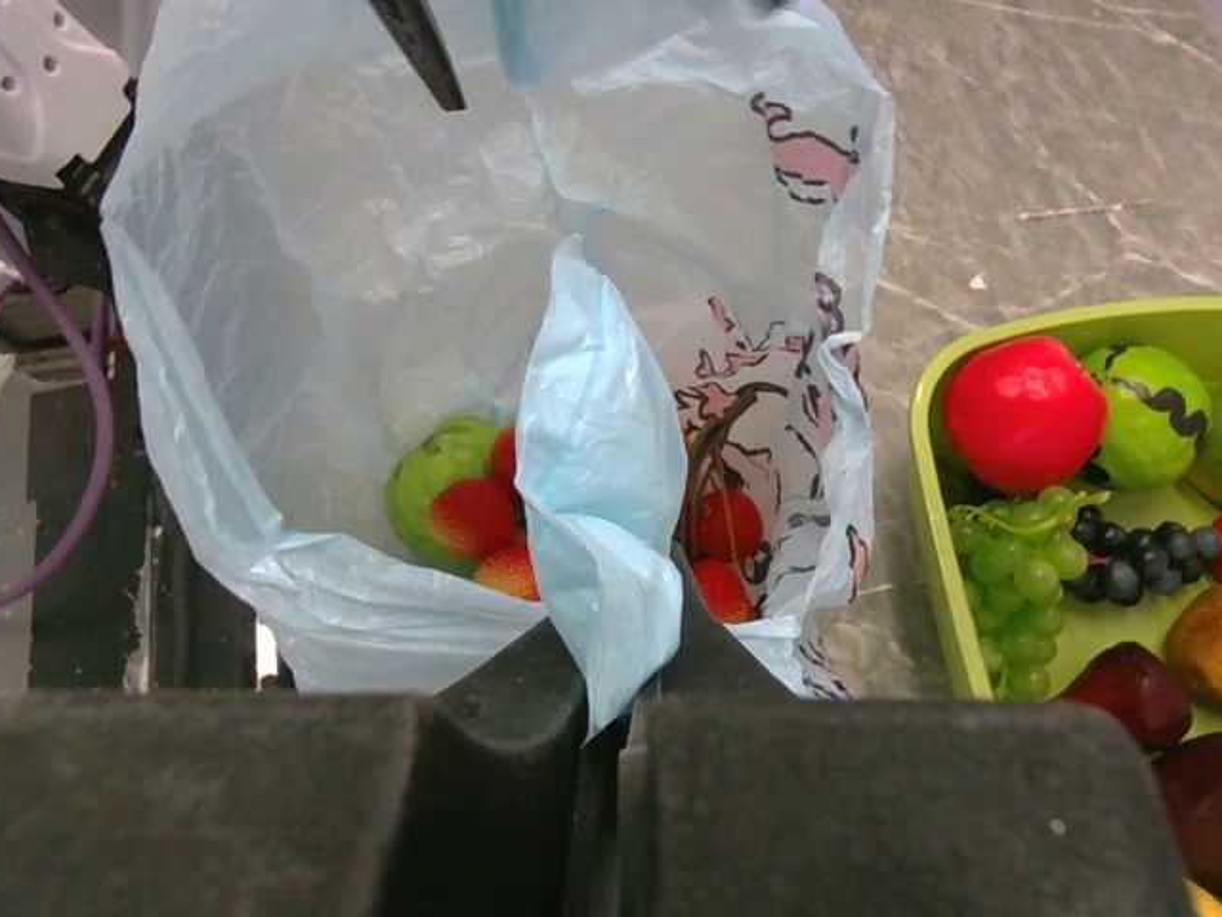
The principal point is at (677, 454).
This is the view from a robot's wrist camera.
Tell me the coordinates of the red apple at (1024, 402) in the camera's frame of reference, where the axes are x right, y down, z forward, in centimeters.
(16.5, -2.5, 39.2)

